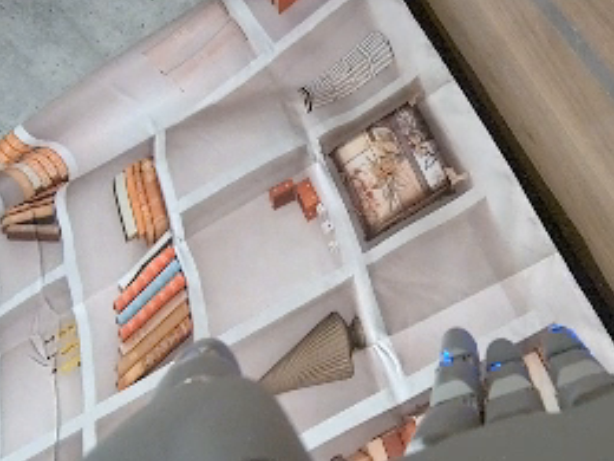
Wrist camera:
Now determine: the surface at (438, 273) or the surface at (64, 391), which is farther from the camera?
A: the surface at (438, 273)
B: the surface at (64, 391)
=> B
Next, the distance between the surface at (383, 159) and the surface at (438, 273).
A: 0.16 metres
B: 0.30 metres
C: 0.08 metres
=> A
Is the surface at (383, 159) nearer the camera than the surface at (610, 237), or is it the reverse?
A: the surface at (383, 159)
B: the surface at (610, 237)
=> B
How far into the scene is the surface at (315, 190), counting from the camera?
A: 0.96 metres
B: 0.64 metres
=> B
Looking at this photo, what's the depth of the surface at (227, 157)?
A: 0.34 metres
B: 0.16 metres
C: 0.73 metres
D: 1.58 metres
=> C
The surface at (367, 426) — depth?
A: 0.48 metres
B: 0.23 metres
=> A
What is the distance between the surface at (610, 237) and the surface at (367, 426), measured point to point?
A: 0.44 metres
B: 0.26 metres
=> B
